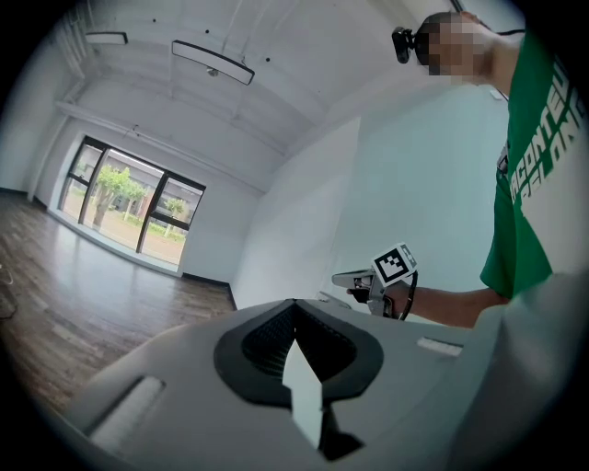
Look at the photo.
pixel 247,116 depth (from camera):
213 cm.
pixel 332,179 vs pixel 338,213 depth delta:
18 cm.
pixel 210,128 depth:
201 cm.
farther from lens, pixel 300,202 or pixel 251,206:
Pixel 251,206.
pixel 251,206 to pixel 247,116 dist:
180 cm.
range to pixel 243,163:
241 cm.
